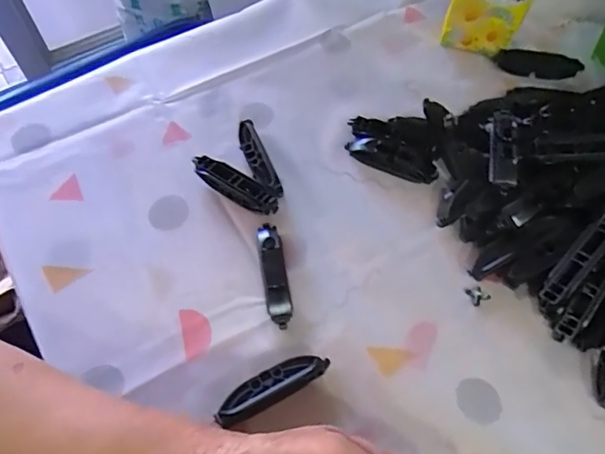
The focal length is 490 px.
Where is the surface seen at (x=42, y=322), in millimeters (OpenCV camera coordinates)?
(-189, 69, 357)

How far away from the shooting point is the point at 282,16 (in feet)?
1.696

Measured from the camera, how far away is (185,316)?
1.182 ft

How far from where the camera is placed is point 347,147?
432mm

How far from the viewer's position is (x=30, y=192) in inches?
15.86

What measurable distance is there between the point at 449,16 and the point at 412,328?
30.6cm

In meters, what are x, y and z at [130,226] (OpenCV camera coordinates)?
(-0.136, 0.000, 0.388)

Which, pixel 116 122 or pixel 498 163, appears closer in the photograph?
pixel 498 163

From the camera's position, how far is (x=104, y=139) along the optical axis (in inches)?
16.79

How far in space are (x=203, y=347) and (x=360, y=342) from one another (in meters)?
0.112

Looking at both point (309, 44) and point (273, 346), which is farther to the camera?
point (309, 44)

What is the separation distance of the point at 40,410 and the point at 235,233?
187 mm

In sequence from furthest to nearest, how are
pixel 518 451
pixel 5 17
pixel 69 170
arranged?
pixel 5 17 → pixel 69 170 → pixel 518 451

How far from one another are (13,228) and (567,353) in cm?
43.1

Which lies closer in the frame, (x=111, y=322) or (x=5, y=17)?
(x=111, y=322)

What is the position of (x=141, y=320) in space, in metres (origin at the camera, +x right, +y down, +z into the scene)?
(-0.119, 0.068, 0.361)

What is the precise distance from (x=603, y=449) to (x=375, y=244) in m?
0.205

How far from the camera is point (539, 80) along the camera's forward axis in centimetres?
47.8

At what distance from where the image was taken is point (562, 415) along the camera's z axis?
0.334m

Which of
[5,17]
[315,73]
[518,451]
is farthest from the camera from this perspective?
[5,17]

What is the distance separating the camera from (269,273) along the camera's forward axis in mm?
360

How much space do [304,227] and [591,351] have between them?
22.8 cm

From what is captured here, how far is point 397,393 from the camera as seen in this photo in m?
0.336
